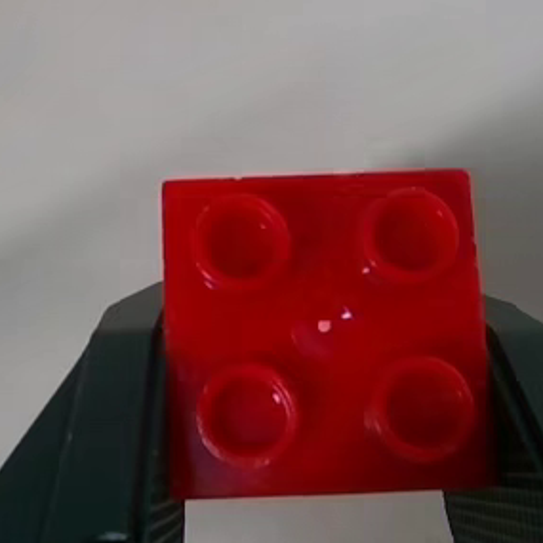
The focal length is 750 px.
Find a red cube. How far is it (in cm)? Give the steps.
Pixel: (324, 319)
Opposite edges: (164, 340), (482, 327)
Span in pixels = sqrt((482 - 164)^2 + (340 - 327)^2) = 318 px
Real span ≈ 3.1 cm
Distance = focal length * real span / span in pixels = 750 * 3.1 / 318 = 7.3 cm
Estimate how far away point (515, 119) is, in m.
0.133
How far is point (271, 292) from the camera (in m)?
0.073
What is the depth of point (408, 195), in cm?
7.2
